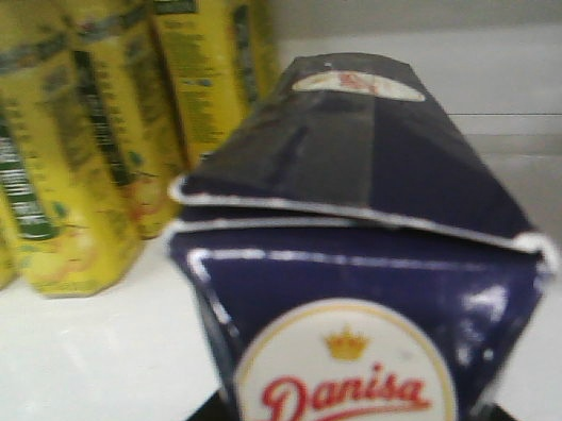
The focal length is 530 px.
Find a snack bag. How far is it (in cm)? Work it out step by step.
Position in the image: (369, 275)
Edges: (207, 335), (537, 232)
Size in pixels = √((537 − 207)² + (335 − 232)²) = 346 px
Physical size ≈ 4.4 cm
Distance from the camera = focal length × physical size ÷ size in pixels = 530 × 4.4 ÷ 346 = 6.7 cm
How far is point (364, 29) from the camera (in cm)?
44.7
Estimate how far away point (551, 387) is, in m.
0.246
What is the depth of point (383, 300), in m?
0.063
